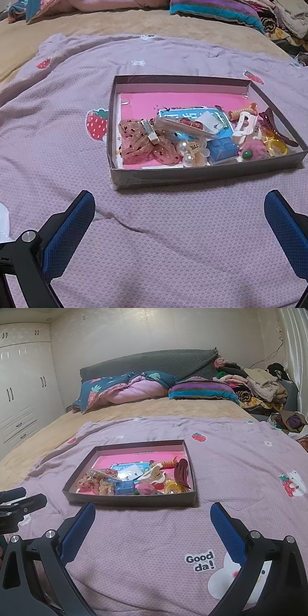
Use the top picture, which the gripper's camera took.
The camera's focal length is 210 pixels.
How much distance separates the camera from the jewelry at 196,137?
28.7cm.
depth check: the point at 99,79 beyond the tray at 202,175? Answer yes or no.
Yes.
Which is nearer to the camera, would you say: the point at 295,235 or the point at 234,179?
The point at 295,235.
